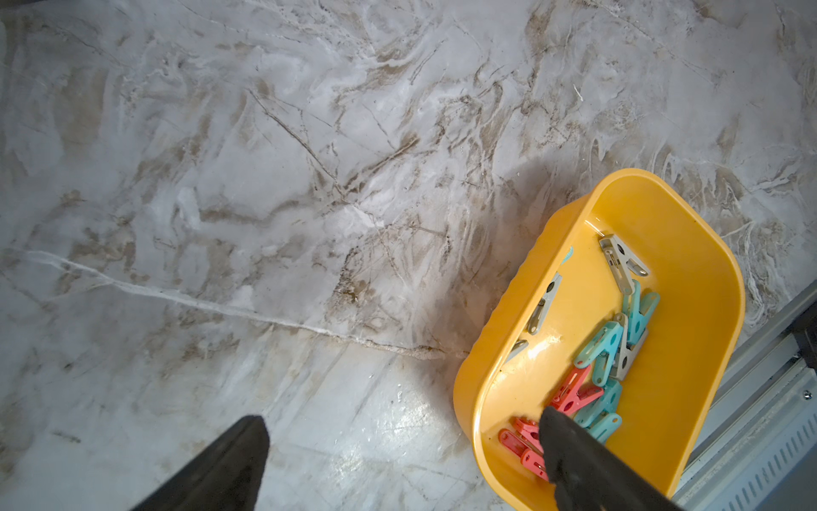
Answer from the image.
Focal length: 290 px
**You're trying to reach the teal clothespin seen at [602, 348]. Move left or right?**
right

**How far ahead, along the approach direction, is the teal clothespin seen at [602, 348] from the gripper fingers (cm)?**
13.5 cm

